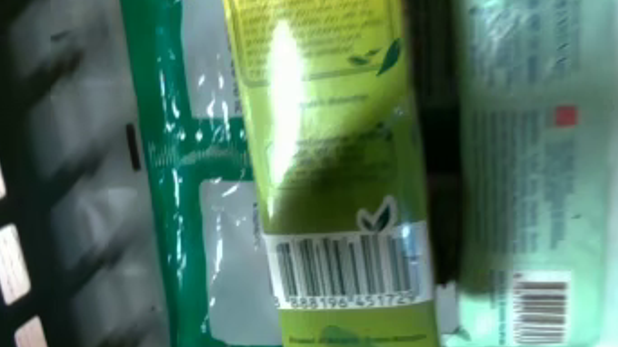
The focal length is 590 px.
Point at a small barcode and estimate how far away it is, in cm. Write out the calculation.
Position in the image: (541, 290)
Endpoints: (512, 309), (566, 309)
Size in pixels = 566 - 512 = 54 px
True size ≈ 1.5 cm
Depth = focal length · true size / size in pixels = 590 · 1.5 / 54 = 16.4 cm
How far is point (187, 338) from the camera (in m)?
0.213
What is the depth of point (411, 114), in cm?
12.3
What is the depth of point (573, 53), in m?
0.141
